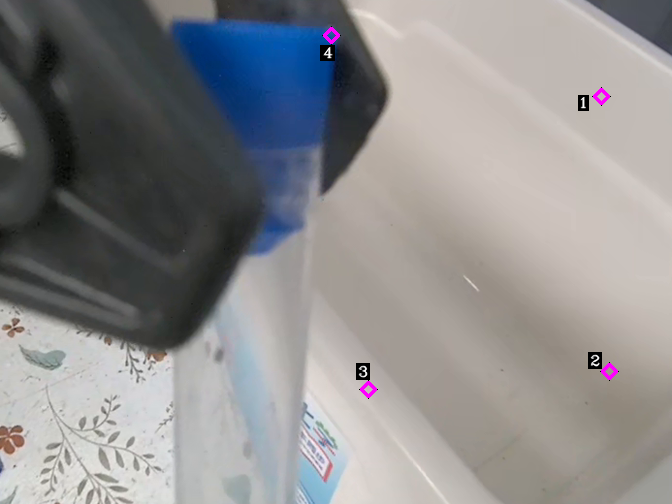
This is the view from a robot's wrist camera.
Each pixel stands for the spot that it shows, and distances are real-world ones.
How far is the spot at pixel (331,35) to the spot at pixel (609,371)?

~14.5 in

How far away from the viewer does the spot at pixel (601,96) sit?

~14.1 in

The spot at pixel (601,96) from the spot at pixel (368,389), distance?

~9.2 in

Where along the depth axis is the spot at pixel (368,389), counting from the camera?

~7.4 in

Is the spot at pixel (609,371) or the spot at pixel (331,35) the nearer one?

the spot at pixel (331,35)

